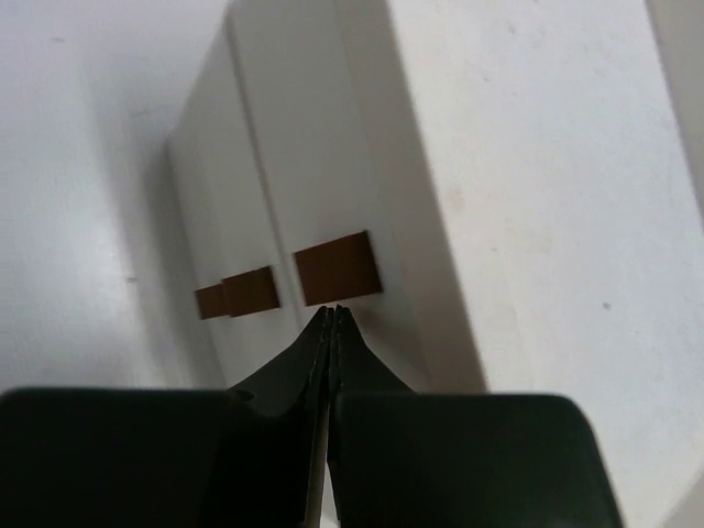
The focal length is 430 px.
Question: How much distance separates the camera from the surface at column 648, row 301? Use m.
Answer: 0.169 metres

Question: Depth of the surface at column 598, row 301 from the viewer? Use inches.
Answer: 6.0 inches

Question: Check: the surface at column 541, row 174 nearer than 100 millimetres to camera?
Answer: No

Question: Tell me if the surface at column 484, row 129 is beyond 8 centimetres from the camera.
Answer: Yes

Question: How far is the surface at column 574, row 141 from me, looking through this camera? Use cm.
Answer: 15.6 centimetres

